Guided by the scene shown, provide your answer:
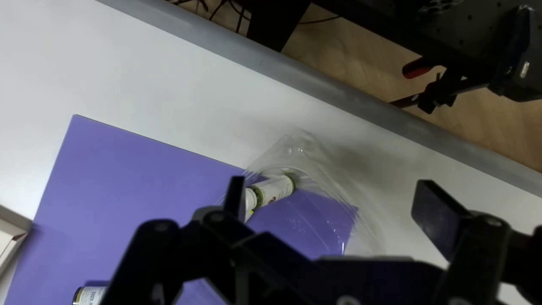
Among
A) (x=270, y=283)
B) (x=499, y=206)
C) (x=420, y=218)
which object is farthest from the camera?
(x=499, y=206)

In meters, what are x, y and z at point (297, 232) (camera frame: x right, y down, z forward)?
(0.030, 0.092, 0.362)

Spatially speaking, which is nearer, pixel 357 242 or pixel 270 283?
pixel 270 283

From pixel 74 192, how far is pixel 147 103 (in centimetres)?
11.8

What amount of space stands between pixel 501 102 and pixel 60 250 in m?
1.505

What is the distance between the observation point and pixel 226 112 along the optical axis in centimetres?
35.0

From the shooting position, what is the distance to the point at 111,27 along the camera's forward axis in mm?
331

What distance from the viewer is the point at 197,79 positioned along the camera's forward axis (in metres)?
0.345

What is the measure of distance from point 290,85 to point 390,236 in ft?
0.719

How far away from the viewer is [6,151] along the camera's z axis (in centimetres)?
31.3

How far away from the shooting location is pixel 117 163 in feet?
1.082

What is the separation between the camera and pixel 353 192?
0.374 metres

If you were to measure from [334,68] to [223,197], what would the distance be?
916 millimetres

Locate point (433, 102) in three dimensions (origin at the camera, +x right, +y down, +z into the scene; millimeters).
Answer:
(220, -68, 423)

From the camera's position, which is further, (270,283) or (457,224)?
(457,224)

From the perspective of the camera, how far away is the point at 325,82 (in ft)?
1.227

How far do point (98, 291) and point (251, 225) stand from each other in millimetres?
164

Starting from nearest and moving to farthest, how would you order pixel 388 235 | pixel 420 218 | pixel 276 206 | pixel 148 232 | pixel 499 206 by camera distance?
pixel 148 232
pixel 420 218
pixel 276 206
pixel 388 235
pixel 499 206

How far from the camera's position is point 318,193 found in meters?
0.367

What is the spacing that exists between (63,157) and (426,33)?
1.342 feet

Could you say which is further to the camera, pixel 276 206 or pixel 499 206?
pixel 499 206

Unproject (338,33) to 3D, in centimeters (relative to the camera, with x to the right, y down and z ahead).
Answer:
(24.5, -43.4, 114.7)

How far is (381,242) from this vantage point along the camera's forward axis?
1.247 ft
